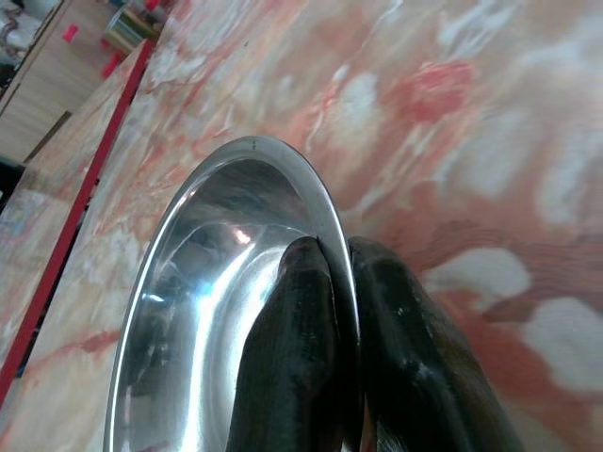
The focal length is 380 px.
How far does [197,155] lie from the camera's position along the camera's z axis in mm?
372

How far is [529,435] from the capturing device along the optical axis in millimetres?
111

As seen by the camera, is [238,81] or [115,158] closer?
[238,81]

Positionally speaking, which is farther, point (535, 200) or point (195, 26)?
point (195, 26)

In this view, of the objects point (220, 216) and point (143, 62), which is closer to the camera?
point (220, 216)

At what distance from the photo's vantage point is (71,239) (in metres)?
0.61

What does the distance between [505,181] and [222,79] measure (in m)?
0.35

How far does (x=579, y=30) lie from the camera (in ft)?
0.51

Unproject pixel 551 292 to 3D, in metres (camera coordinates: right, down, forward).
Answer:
(0.081, 0.023, 0.121)

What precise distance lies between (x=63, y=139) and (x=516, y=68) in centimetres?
124.9

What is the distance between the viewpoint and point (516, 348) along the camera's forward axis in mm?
121

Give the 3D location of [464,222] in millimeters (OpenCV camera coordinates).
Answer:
(66, 0, 152)

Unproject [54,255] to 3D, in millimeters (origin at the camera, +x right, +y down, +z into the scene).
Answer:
(-406, 55, 620)

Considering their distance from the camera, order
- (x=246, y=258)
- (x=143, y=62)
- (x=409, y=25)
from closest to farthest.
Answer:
(x=246, y=258) → (x=409, y=25) → (x=143, y=62)

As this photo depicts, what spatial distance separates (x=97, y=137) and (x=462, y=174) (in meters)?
0.81

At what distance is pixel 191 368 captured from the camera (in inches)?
7.36

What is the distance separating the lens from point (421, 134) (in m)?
0.19

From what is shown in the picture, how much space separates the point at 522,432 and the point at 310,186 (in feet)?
0.32

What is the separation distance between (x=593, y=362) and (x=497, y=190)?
66 mm

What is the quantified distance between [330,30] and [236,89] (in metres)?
0.12

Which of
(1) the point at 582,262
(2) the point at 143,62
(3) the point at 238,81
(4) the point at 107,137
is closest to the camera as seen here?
(1) the point at 582,262

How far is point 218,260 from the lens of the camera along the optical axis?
0.617ft

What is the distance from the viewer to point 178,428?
17.6 cm
